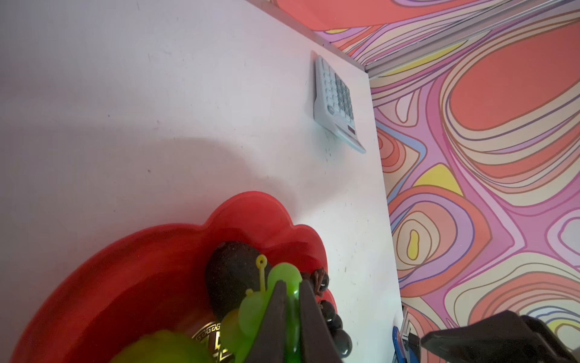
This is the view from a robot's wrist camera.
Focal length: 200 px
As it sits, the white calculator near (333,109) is 3.0 centimetres tall.
